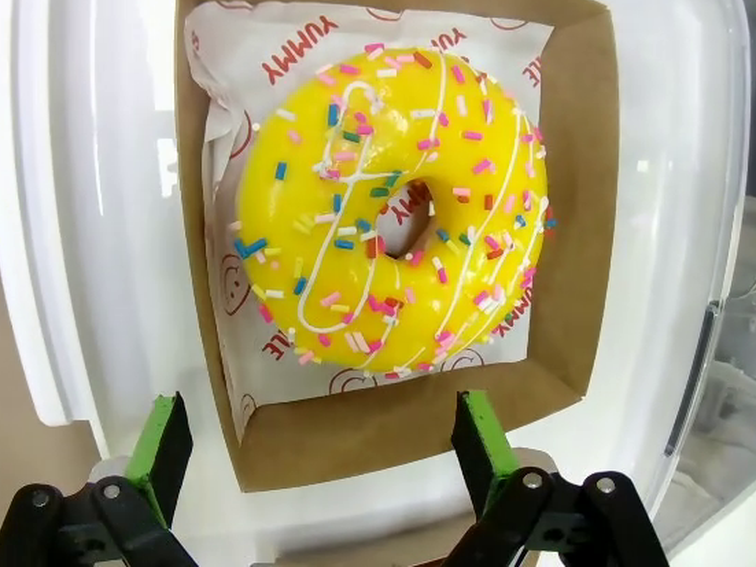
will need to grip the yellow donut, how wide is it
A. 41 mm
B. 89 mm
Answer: B
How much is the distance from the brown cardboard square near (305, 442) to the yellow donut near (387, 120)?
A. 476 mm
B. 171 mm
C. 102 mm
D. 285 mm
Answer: C
